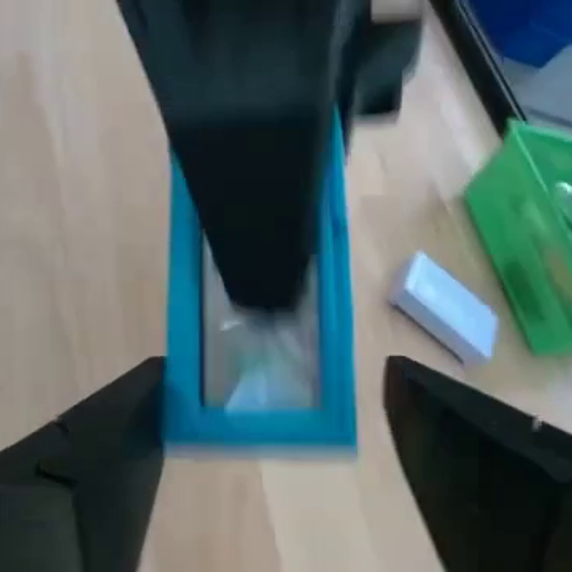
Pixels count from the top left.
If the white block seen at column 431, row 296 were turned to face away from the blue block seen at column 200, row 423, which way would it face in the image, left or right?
Right
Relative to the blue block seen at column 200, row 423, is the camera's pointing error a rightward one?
Yes
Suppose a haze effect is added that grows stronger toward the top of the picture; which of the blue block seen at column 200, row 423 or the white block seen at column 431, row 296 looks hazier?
The white block
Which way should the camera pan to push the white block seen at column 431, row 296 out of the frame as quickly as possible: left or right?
Left
